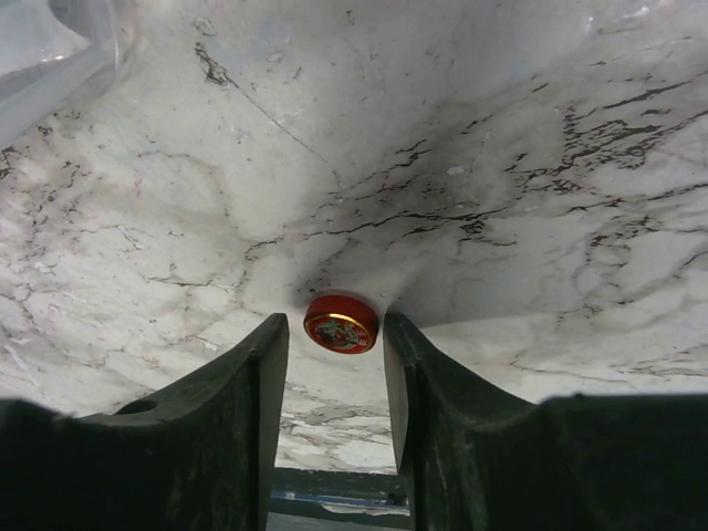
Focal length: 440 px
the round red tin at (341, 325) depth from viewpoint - 0.145 meters
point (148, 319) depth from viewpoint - 0.187 meters
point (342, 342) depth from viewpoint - 0.152 meters
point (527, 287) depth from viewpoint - 0.123 meters
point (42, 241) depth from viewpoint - 0.159 meters
